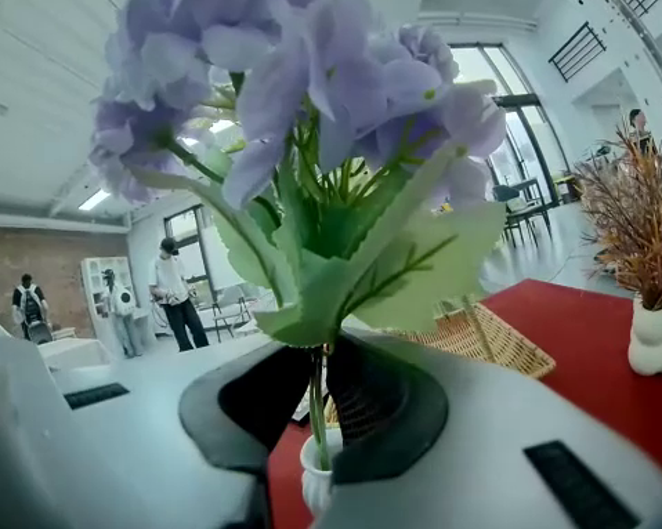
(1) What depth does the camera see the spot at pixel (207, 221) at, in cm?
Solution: Around 376.0 cm
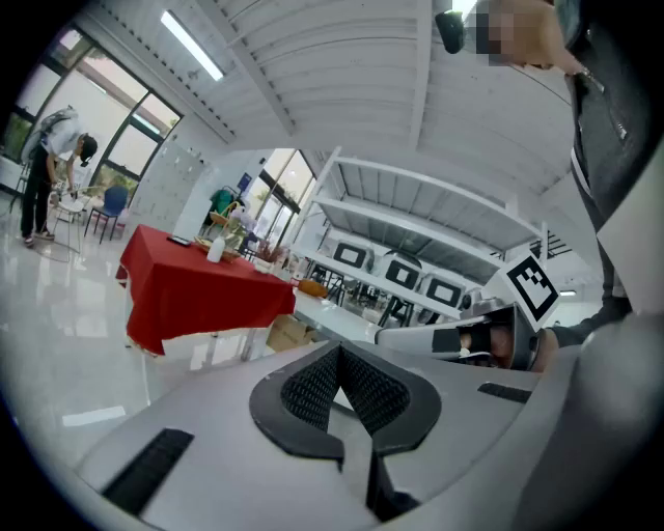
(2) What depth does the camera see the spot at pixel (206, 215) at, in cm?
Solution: Around 278.0 cm
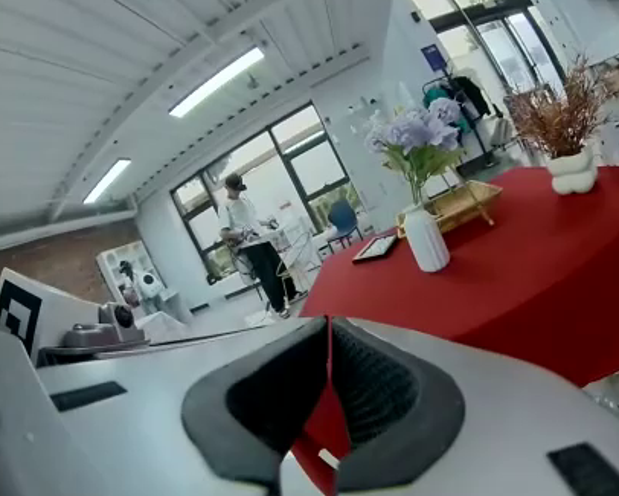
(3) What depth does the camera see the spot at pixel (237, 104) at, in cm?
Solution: Around 315.2 cm
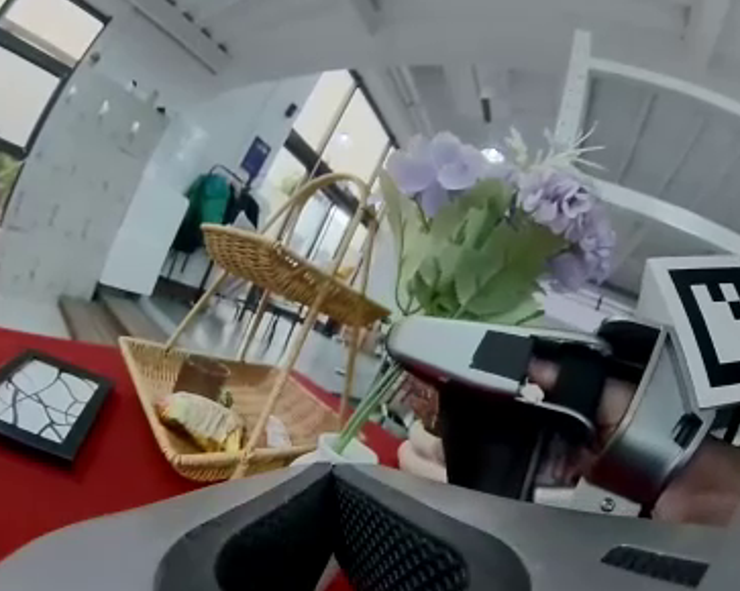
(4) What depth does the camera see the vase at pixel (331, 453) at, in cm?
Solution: Around 15.2 cm
